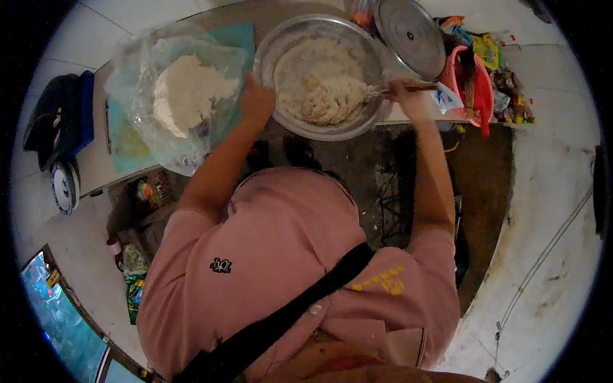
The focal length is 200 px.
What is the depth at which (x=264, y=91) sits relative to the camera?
1.269 feet

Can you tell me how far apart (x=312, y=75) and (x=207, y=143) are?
33.1cm

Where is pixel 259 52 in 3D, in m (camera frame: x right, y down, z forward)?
(-0.111, -0.316, 0.359)

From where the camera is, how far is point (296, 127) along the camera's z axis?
17.12 inches

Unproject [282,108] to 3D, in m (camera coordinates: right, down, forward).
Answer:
(-0.067, -0.217, 0.482)

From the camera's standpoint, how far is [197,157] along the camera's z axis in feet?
1.49

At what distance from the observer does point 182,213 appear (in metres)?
0.27

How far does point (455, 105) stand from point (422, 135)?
0.41 m

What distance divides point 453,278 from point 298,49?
0.63 m

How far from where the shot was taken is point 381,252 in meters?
0.24

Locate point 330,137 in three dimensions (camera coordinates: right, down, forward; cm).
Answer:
(5.1, -12.3, 44.1)

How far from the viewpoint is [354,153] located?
1.37 meters

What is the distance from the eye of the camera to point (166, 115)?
0.41 metres

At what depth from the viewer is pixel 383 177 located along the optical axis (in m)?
1.41

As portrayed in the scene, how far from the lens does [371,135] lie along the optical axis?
133.6 cm
